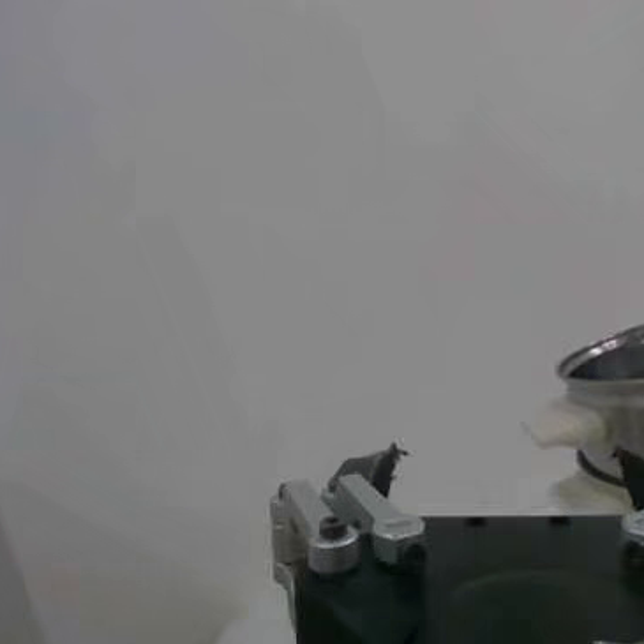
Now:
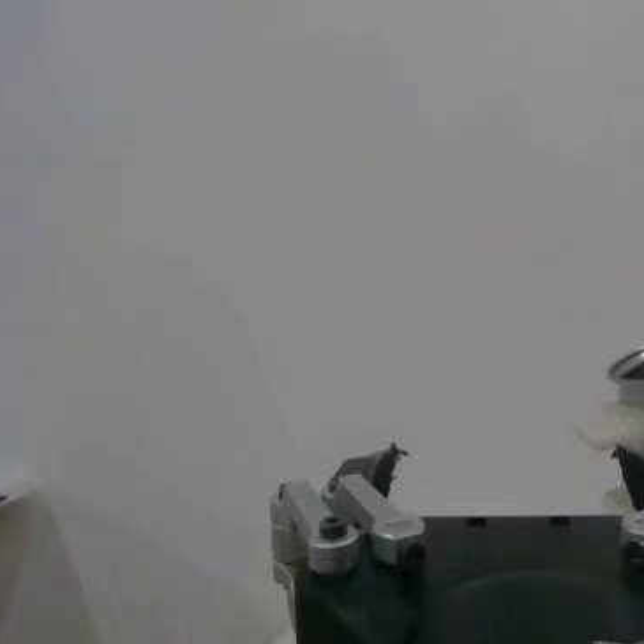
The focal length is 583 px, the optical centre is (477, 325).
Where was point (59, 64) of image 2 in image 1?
out of view
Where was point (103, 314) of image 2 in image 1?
[46, 295]
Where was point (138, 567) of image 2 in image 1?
[83, 554]
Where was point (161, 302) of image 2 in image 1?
[109, 284]
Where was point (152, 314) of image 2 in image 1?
[99, 297]
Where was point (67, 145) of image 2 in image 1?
[7, 116]
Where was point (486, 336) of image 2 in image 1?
[443, 325]
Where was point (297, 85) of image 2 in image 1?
[255, 64]
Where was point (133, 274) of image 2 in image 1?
[79, 254]
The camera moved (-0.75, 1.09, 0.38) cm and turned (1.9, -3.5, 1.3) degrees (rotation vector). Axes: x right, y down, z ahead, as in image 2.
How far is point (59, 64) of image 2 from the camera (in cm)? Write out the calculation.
Same point in image 1: out of view, so can't triangulate
Depth ≈ 61.8 cm
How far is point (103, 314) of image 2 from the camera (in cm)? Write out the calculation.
Same point in image 1: (46, 295)
Lens distortion: small
Corrected for the turn = (46, 295) rotated by (-1.9, 3.5, -1.3) degrees = (99, 324)
Parallax in y = 324 - 314 = 10 px
Pixels from centre = 324 - 325 = -1 px
Depth = (focal length * move down - pixels from centre * move ahead) / parallax = (583 * 1.09 - (-1) * 0.38) / 10 = (635.47 - (-0.38)) / 10 = 635.85 / 10 = 63.6 cm
